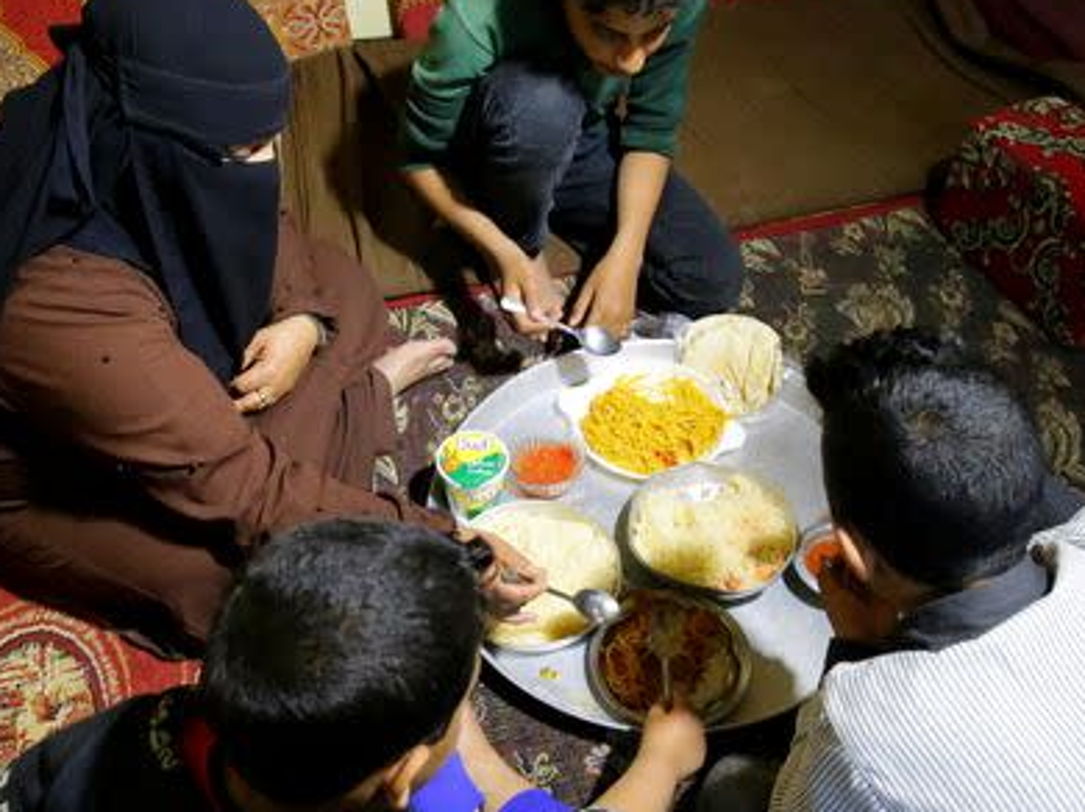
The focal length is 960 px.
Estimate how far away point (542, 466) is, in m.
1.862
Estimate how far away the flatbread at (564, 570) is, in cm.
176.1
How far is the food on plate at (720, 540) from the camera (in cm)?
174.4
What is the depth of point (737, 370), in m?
2.008
